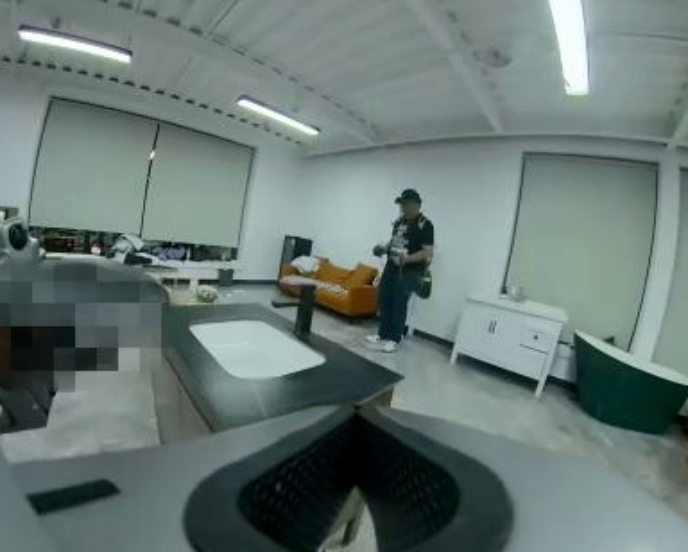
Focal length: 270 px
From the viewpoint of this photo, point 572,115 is 6.7 ft away.
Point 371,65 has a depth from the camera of 7.5 ft.
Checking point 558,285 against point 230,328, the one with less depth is point 230,328.
